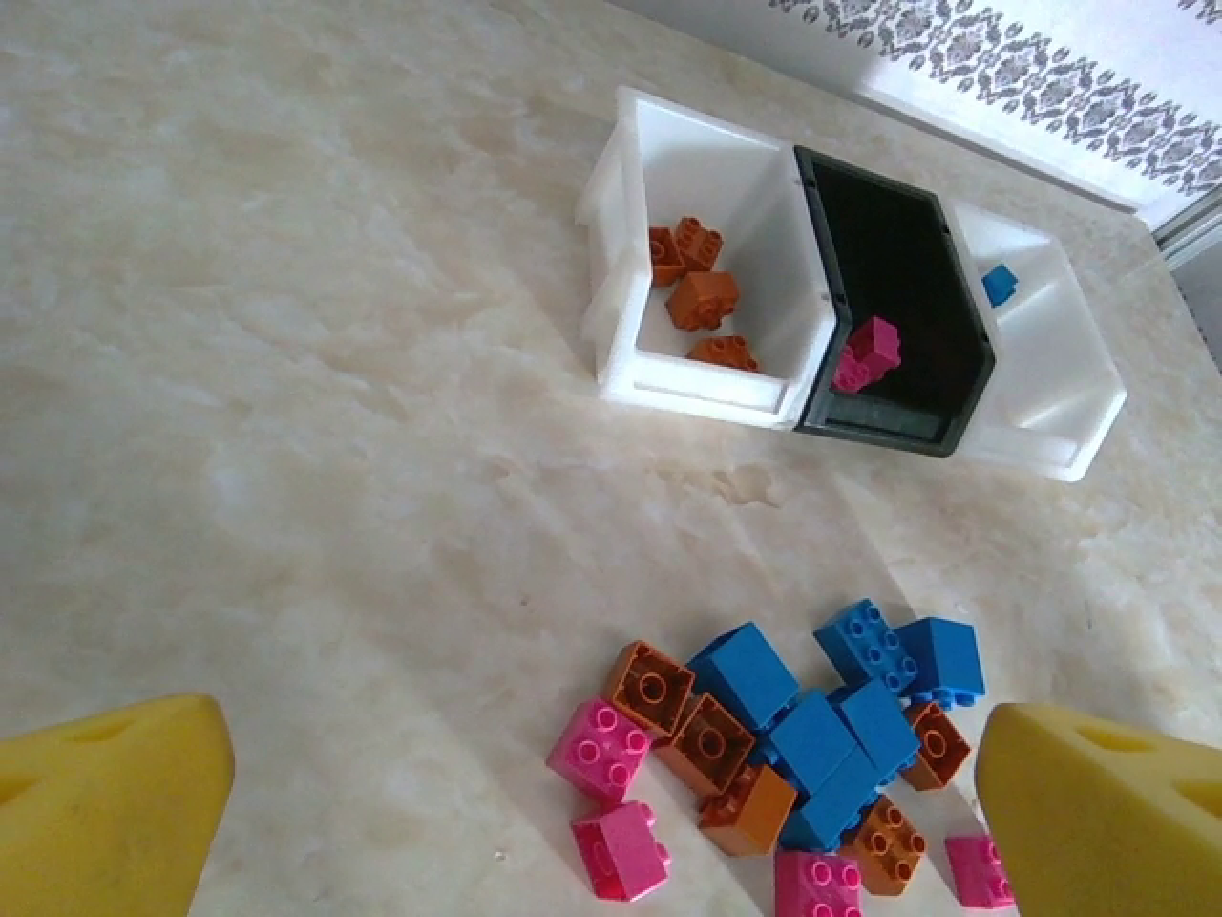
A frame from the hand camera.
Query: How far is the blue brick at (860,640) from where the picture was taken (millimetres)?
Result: Around 394 millimetres.
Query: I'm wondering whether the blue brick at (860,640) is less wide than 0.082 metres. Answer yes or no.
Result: Yes
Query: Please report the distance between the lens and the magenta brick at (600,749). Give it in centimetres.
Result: I'd estimate 31.3 centimetres.
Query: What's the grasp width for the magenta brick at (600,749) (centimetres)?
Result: Roughly 3.3 centimetres.
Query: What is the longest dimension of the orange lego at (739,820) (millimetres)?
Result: About 40 millimetres.
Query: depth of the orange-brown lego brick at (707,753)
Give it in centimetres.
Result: Depth: 33.8 centimetres.
